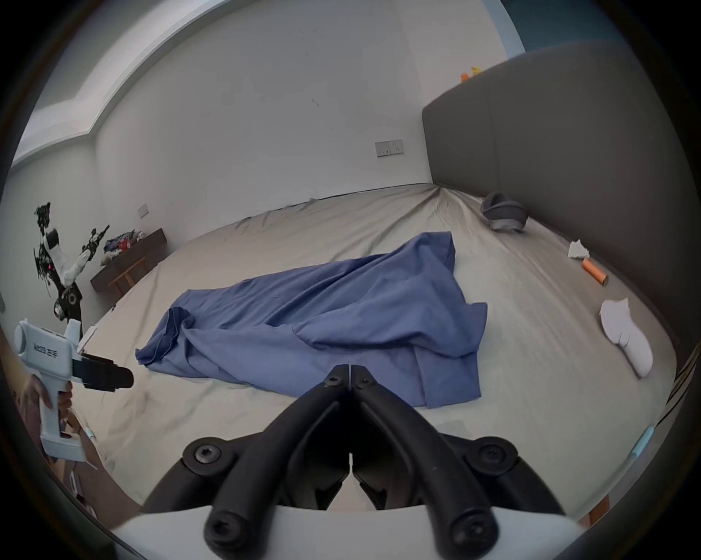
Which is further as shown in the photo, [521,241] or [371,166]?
[371,166]

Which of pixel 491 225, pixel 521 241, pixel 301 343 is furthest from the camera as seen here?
pixel 491 225

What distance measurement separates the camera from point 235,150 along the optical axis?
108.2cm

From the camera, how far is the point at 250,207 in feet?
4.28

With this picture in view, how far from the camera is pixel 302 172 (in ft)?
3.93

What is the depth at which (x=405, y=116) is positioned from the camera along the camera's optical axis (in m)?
0.99

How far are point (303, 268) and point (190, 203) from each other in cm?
156.5

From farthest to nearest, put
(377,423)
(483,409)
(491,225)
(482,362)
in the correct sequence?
(491,225)
(482,362)
(483,409)
(377,423)

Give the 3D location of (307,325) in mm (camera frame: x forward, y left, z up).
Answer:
(250, 53, -56)

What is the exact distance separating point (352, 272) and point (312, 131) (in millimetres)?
1191

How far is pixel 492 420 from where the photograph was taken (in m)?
0.13

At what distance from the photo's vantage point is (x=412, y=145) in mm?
1093

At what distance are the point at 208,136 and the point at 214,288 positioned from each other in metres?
1.33

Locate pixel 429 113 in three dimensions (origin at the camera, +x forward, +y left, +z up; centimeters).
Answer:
(84.6, -43.8, 92.5)

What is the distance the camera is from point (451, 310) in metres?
0.22

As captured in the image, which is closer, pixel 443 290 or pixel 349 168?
pixel 443 290

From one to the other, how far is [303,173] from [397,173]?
0.60 meters

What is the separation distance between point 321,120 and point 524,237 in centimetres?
124.7

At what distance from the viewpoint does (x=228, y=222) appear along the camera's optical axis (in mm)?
1352

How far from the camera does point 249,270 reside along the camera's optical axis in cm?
52.0

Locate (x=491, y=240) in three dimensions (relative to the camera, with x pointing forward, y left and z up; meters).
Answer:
(0.388, -0.313, 0.090)

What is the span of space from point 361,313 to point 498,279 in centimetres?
23.4

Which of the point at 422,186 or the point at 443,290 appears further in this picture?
the point at 422,186
